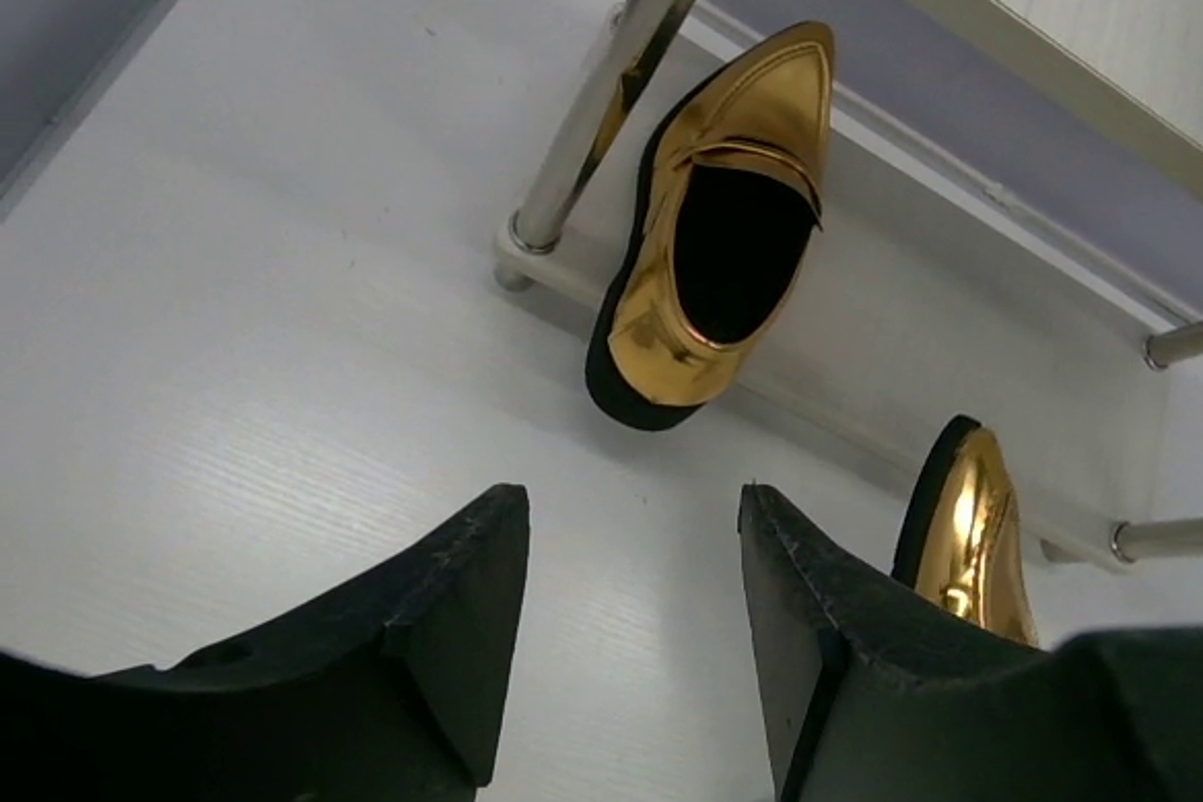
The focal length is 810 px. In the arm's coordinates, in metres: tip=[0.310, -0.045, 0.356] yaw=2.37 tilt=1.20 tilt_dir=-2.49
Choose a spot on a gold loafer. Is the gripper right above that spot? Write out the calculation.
Gold loafer: pixel (730, 176)
Where the gripper would land: (437, 597)
Gap right in the picture ~ 0.122 m
Gap up in the picture ~ 0.213 m
Picture right, in the arm's axes = (cos(yaw), sin(yaw)) = (cos(2.37), sin(2.37)) = (-0.717, 0.697)
Picture up, in the arm's axes = (-sin(yaw), cos(yaw)) = (-0.697, -0.717)
Move = gap right * picture right + gap up * picture up = 0.122 * (-0.717, 0.697) + 0.213 * (-0.697, -0.717) = (-0.236, -0.068) m
Goal = tip + move = (0.310, -0.045) + (-0.236, -0.068) = (0.074, -0.113) m
Length of the move = sqrt((-0.236)**2 + (-0.068)**2) = 0.246 m
Lined up (within 0.02 m)? 0.246 >= 0.02, so no
